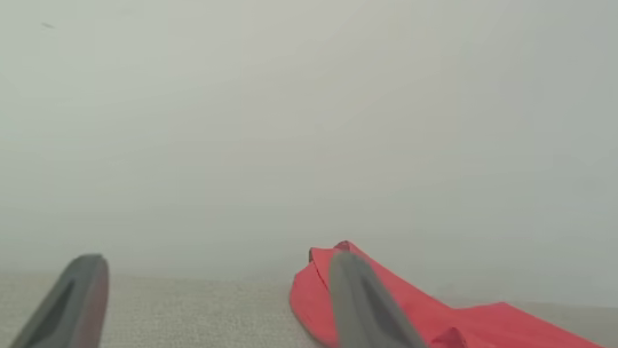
### Which one is deeper in the image, the surface at column 528, row 322 or the surface at column 610, row 133?
a: the surface at column 610, row 133
b: the surface at column 528, row 322
a

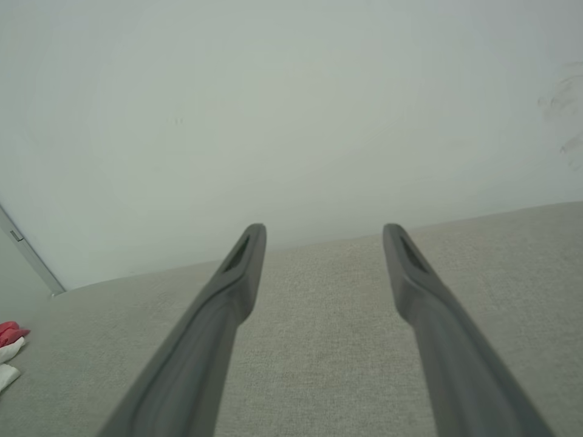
### Which one is deeper in the image, the surface at column 152, row 90 or the surface at column 166, row 195?
a: the surface at column 152, row 90
b: the surface at column 166, row 195
b

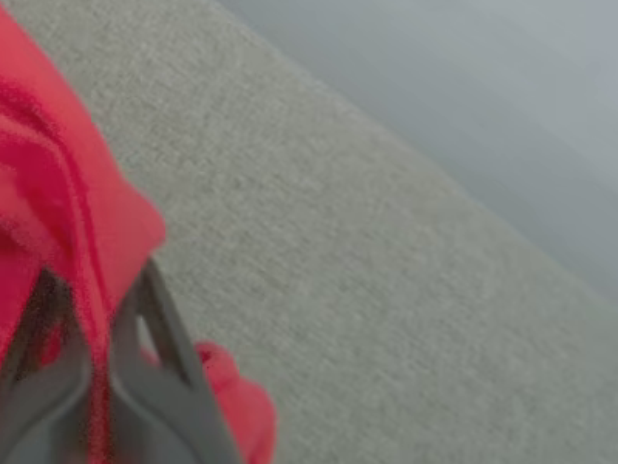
### Which one is deeper in the image, the surface at column 254, row 345 or the surface at column 434, row 53?
a: the surface at column 254, row 345
b: the surface at column 434, row 53
b

